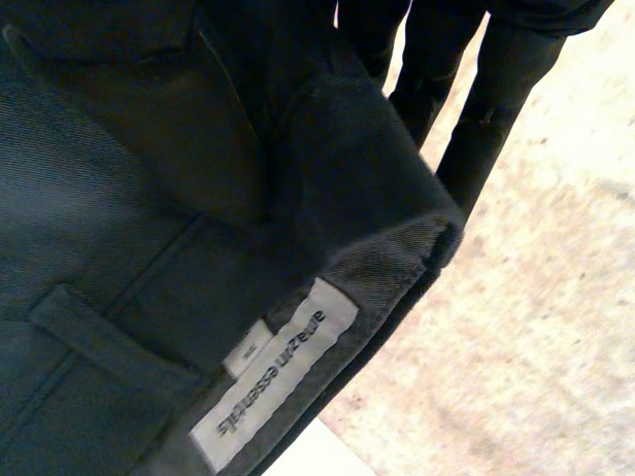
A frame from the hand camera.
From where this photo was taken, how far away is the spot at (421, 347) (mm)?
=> Around 647 mm.
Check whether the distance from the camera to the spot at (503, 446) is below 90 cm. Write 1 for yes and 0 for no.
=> 1
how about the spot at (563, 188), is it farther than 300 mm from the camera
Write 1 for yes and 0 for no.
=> 1
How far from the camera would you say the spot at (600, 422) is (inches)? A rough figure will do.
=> Around 22 in.
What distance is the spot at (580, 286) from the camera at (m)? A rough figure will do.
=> Around 0.56 m.
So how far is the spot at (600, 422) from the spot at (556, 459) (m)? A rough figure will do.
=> Around 0.08 m.
